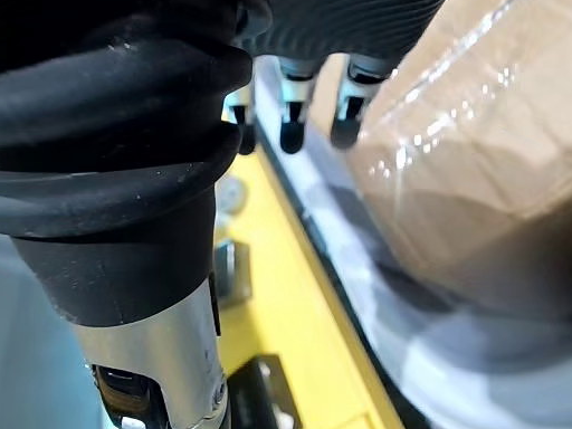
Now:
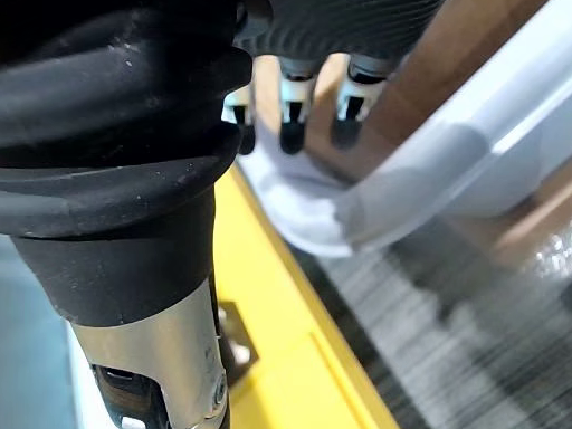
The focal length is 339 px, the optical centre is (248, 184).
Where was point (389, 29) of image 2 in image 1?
on the gripper
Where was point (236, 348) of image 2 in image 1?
[279, 415]
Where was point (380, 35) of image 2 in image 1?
on the gripper
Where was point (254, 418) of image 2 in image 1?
out of view
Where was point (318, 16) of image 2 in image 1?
on the gripper
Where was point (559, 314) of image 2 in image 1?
out of view
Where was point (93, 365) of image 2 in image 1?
on the gripper
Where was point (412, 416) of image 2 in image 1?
out of view
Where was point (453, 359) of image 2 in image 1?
out of view
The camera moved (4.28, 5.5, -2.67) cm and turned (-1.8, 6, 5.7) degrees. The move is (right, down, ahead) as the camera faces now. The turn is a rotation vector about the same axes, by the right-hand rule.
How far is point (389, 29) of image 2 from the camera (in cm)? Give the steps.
In image 1: it moves with the camera, so can't triangulate
Depth by eye ≈ 9.3 cm
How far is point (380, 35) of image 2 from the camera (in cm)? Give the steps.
In image 1: it moves with the camera, so can't triangulate
Depth by eye ≈ 9.5 cm
